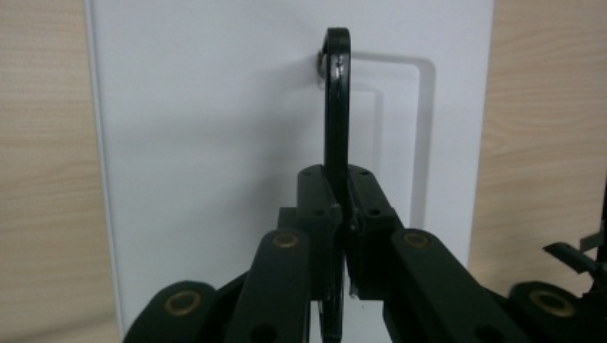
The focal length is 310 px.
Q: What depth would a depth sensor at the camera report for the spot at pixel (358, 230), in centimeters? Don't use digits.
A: eight centimetres
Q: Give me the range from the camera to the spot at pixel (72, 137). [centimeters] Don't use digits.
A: twenty-four centimetres
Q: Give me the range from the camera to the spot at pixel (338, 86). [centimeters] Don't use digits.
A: nine centimetres
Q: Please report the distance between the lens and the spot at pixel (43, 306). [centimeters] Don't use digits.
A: twenty-five centimetres
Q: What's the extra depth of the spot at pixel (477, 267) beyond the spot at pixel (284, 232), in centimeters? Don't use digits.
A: thirty-two centimetres
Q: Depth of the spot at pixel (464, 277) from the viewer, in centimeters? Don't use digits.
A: six centimetres
